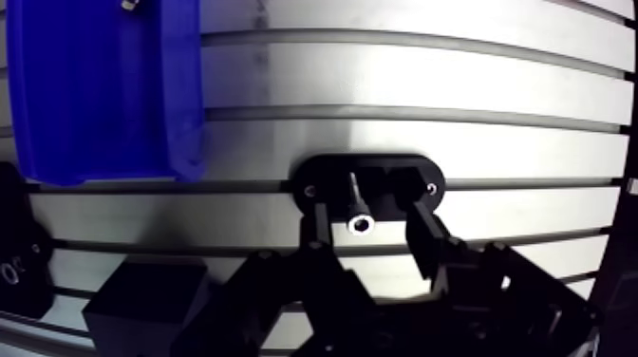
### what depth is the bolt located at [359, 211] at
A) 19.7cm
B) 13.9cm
A

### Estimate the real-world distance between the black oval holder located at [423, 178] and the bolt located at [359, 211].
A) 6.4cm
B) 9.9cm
A

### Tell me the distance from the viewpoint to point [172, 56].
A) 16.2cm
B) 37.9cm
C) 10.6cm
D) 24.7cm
A

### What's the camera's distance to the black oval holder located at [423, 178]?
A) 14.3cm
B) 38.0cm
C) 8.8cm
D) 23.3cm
D

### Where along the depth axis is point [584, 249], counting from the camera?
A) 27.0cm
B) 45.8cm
A

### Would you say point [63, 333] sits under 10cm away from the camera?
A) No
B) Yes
A

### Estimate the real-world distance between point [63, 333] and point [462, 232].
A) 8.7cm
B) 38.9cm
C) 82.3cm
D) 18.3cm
B

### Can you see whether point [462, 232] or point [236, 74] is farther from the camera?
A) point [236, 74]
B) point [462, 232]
B

